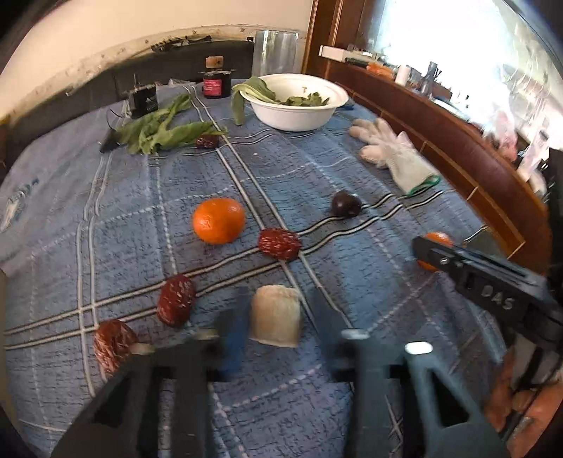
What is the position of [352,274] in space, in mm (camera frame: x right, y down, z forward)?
(50, 27, 145)

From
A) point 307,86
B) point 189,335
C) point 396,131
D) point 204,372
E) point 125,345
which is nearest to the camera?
point 204,372

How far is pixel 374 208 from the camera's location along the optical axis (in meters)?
0.19

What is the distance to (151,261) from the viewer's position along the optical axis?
0.431ft

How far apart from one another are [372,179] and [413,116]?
0.49m

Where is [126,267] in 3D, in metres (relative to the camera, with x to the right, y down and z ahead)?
(-0.109, 0.022, 0.125)

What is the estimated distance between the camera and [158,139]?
0.20 m

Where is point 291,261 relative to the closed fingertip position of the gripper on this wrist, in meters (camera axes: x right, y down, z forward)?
(0.008, -0.018, 0.016)

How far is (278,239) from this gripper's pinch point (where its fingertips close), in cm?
3.4

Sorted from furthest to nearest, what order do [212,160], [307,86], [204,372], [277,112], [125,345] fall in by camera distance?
[307,86], [277,112], [212,160], [125,345], [204,372]

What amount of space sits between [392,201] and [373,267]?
8.5 cm

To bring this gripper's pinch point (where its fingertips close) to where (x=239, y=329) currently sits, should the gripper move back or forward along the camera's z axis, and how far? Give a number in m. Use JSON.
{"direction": "back", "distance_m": 0.045}

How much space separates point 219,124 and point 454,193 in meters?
0.35

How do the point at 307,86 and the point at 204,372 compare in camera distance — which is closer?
the point at 204,372

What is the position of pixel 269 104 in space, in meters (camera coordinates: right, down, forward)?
(-0.012, -0.153, 0.219)

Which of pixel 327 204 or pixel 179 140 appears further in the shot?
pixel 179 140

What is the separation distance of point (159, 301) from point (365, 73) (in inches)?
34.48

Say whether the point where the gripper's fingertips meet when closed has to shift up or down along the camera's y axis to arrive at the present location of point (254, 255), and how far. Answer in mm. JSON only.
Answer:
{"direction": "up", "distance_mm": 22}

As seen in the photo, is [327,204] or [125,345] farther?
[327,204]

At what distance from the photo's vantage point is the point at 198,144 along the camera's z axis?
21.6 cm

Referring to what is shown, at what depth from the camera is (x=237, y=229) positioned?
0.14 metres

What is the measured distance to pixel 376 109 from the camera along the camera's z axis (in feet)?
1.98

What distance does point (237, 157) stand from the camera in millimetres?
214

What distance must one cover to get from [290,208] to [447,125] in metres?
0.55

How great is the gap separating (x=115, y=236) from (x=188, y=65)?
1140 millimetres

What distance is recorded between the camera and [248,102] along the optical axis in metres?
0.33

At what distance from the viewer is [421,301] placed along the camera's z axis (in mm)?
136
